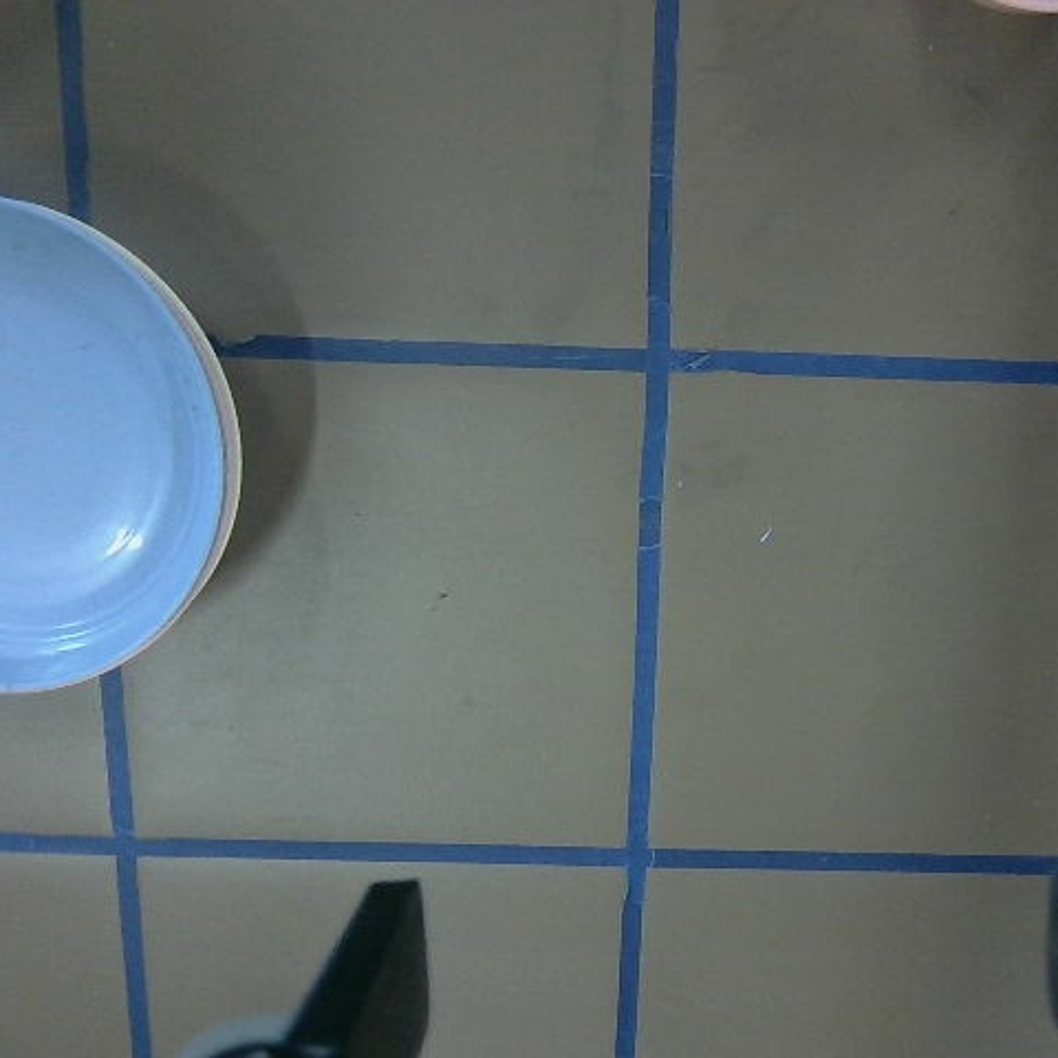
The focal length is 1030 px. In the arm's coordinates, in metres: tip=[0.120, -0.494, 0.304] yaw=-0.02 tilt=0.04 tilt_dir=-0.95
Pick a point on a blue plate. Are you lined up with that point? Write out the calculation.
Blue plate: at (56, 441)
Where the gripper would land: (666, 559)
Gap right in the image ≈ -0.264 m
Gap up in the image ≈ 0.062 m
Image right, in the arm's axes = (cos(yaw), sin(yaw)) = (cos(-0.02), sin(-0.02)) = (1.000, -0.020)
Image up, in the arm's axes = (-sin(yaw), cos(yaw)) = (0.020, 1.000)
Move = gap right · image right + gap up · image up = -0.264 · (1.000, -0.020) + 0.062 · (0.020, 1.000) = (-0.263, 0.067) m
Target = tip + move = (0.120, -0.494) + (-0.263, 0.067) = (-0.143, -0.427) m
Length of the move = √((-0.263)² + 0.067²) = 0.271 m
Lined up (within 0.02 m)? 0.271 ≥ 0.02, so no
